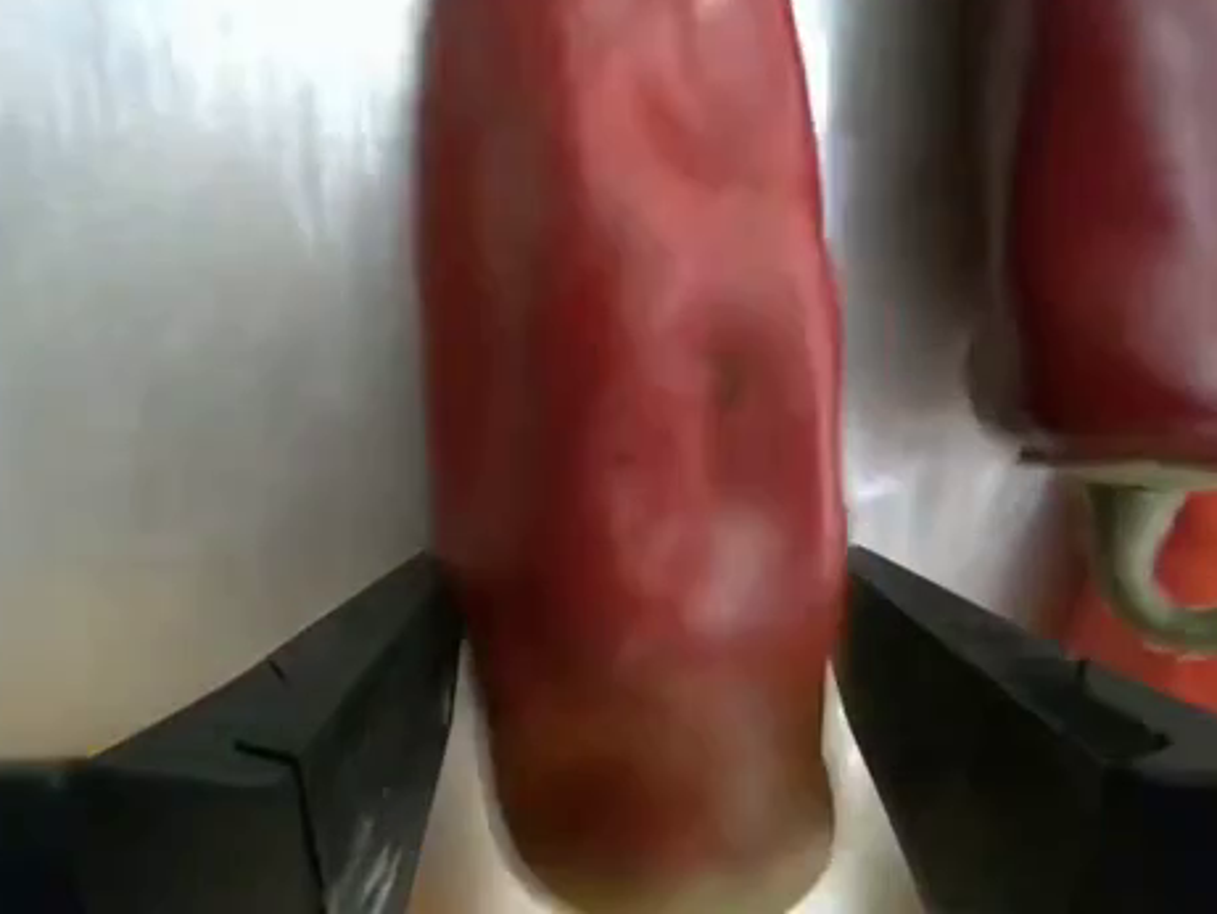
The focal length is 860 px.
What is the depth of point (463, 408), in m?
0.091
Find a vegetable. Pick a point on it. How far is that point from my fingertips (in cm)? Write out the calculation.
Where the fingertips would meet: at (646, 590), depth ≈ 10.9 cm
Vegetable: at (632, 315), depth ≈ 8.1 cm
Ahead = object depth − fingertip depth = 8.1 − 10.9 = -2.8 cm
Right of the fingertips ≈ -0.4 cm
Down from the fingertips ≈ -3.1 cm
Total distance = √(ahead² + right² + down²) = √((-2.8)² + (-0.4)² + (-3.1)²) = 4.2 cm
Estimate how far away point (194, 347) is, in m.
0.108
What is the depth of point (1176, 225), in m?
0.083
